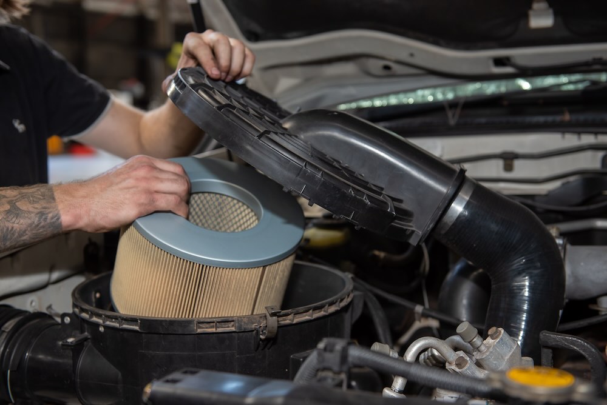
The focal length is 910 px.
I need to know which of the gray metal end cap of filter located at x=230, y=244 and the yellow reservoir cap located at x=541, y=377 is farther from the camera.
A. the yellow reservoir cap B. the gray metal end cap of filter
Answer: B
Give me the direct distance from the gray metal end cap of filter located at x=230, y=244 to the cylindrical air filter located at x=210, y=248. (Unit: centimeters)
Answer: 2.7 cm
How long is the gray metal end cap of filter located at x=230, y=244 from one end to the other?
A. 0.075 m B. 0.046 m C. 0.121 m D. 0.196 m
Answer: D
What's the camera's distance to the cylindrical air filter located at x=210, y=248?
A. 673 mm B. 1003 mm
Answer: B
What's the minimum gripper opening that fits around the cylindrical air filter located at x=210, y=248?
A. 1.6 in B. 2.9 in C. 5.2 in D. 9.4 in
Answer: D
